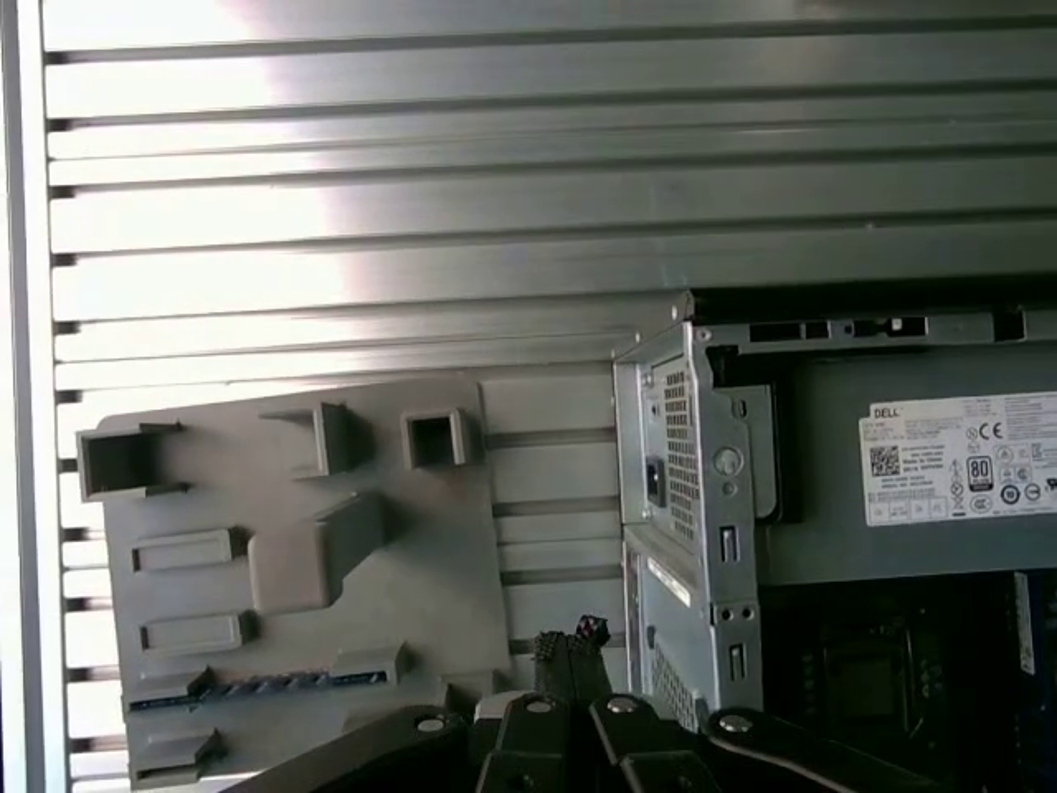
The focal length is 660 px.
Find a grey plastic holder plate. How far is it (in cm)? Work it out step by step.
Pixel: (203, 602)
Opposite edges: (114, 603), (496, 557)
Apparent span = sqrt((496 - 114)**2 + (603 - 557)**2) = 385 px
Physical span ~ 21.5 cm
Depth = focal length * physical span / apparent span = 660 * 21.5 / 385 = 36.9 cm
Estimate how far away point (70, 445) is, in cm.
37.1
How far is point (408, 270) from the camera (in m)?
0.379
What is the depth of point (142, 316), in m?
0.375
